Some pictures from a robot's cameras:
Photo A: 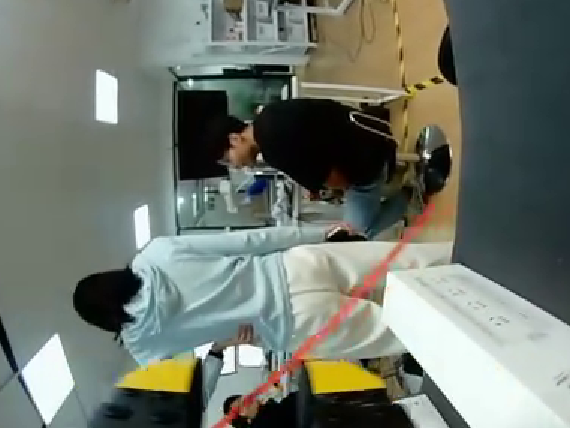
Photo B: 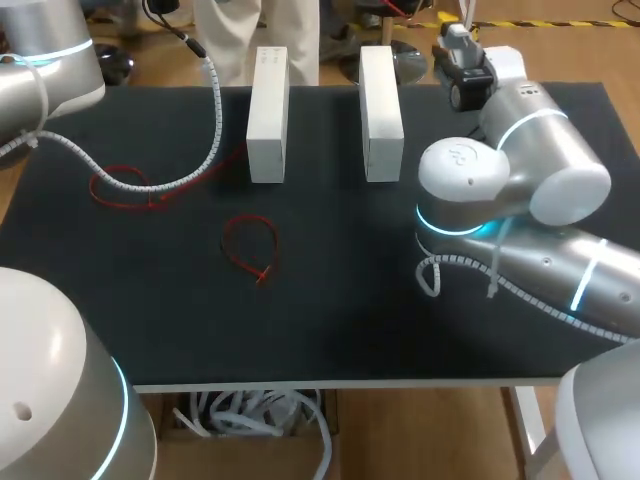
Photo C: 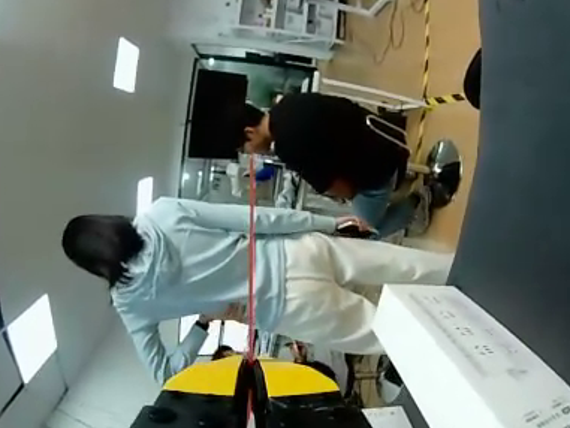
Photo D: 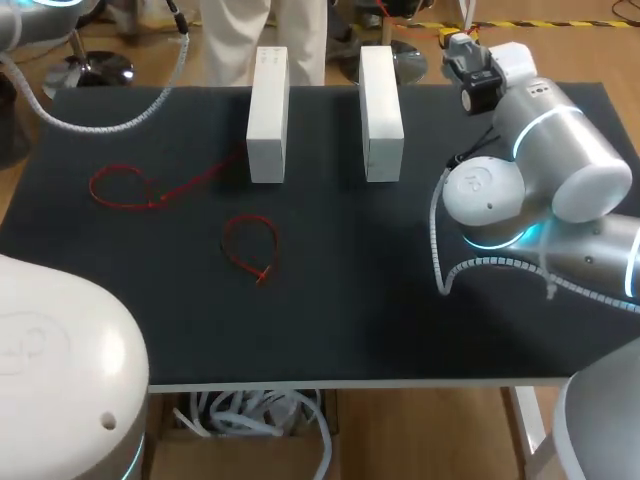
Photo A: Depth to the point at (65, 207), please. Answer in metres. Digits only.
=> 2.33
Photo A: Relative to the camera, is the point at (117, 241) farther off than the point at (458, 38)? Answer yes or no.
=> yes
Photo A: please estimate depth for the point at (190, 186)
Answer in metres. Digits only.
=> 5.84
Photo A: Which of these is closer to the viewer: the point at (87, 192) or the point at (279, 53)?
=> point at (87, 192)
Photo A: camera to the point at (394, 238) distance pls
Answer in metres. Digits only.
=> 2.18
